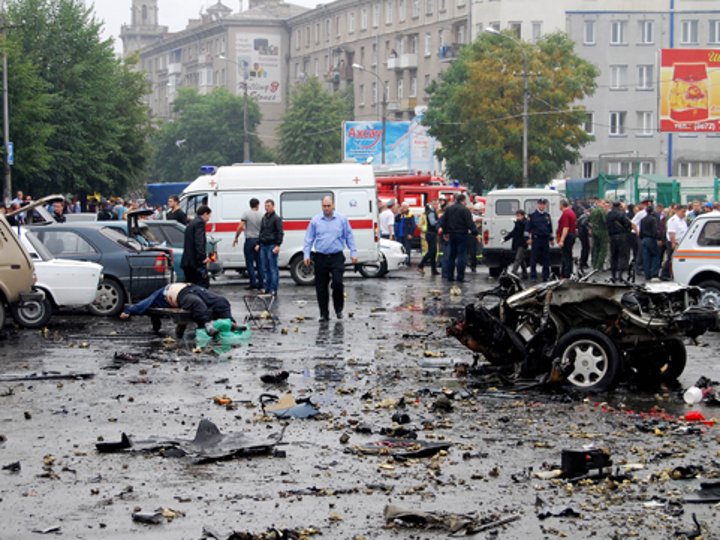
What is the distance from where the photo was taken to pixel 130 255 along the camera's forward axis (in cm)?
1784

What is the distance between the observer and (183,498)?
671cm

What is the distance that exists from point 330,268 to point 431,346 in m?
3.25

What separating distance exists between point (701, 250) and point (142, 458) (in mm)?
11641

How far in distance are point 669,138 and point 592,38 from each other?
935 centimetres

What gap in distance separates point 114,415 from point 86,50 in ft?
153

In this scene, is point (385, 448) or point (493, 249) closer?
point (385, 448)

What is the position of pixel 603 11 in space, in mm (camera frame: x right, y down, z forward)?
(16755, -17795, 75830)

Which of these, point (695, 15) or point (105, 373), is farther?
point (695, 15)

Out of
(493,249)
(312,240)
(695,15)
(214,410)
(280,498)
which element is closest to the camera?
(280,498)

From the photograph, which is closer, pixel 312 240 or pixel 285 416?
pixel 285 416

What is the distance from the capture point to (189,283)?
16069 mm

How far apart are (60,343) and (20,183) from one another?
36102 millimetres

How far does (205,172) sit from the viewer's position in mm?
27195

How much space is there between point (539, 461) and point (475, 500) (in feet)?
3.74

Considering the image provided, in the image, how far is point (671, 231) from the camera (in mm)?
24765

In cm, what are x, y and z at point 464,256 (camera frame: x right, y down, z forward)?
(241, -31, 2528)

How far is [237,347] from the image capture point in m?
13.8

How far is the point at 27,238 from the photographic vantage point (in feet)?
55.1

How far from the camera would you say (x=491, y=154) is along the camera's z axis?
6027 cm

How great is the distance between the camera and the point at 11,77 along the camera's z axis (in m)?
43.6

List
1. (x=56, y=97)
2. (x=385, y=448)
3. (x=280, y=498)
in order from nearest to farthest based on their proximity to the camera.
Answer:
(x=280, y=498) < (x=385, y=448) < (x=56, y=97)

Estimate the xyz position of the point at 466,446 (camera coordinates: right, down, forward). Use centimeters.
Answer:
(79, 131, 817)
